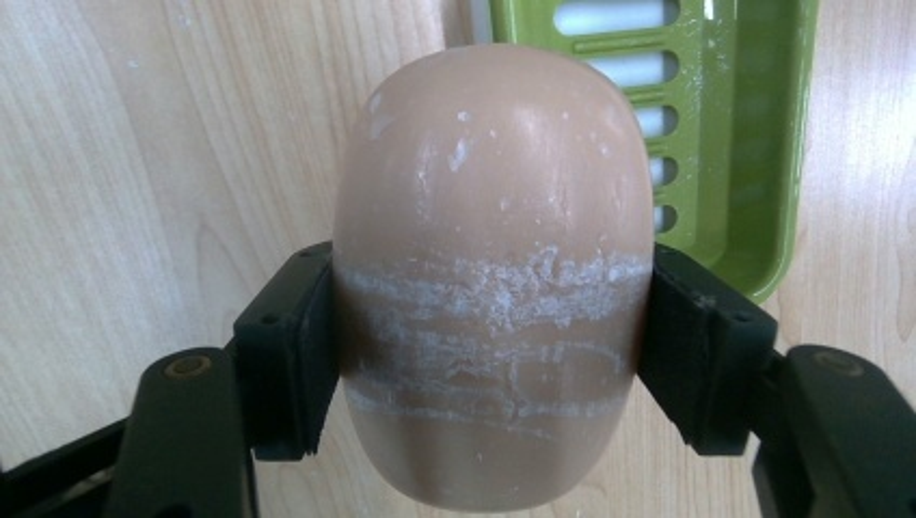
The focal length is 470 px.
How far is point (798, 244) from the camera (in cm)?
18.9
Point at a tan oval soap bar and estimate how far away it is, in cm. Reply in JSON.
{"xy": [493, 221], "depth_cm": 6.1}
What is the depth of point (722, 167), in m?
0.16
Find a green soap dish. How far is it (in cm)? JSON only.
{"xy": [735, 44], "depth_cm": 14.5}
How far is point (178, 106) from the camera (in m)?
0.14
